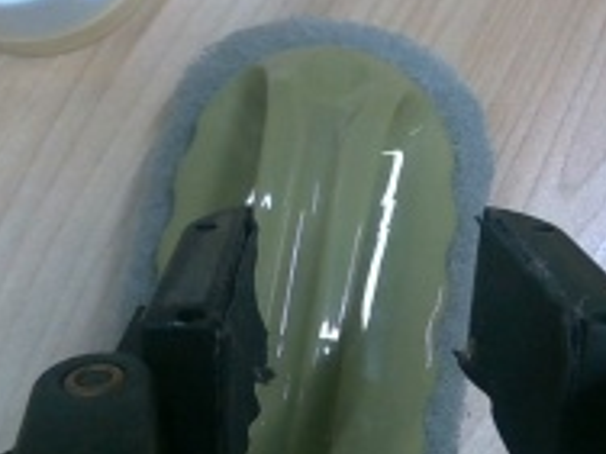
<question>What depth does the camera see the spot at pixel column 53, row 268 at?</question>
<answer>0.179 m</answer>
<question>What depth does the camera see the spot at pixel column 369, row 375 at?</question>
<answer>0.133 m</answer>
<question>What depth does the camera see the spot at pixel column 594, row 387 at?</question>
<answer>0.074 m</answer>
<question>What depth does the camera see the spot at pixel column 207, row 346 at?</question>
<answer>0.075 m</answer>
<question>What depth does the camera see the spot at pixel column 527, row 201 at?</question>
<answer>0.182 m</answer>
